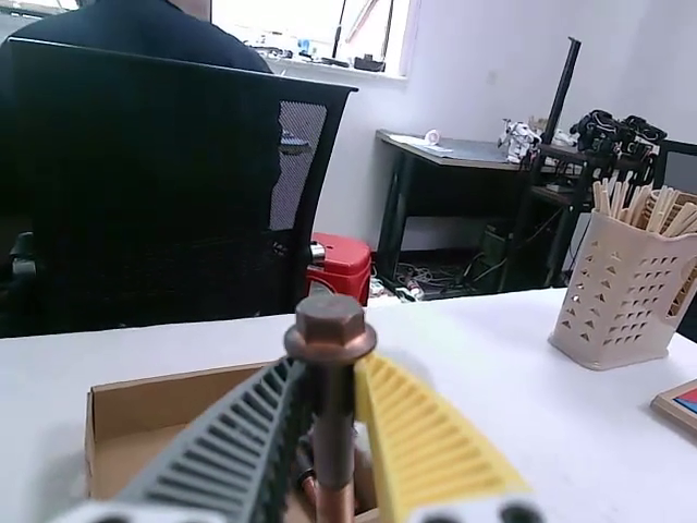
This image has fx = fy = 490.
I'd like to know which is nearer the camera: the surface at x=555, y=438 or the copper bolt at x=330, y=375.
the copper bolt at x=330, y=375
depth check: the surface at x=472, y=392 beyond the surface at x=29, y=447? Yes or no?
yes
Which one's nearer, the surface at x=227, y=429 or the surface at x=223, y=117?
the surface at x=227, y=429
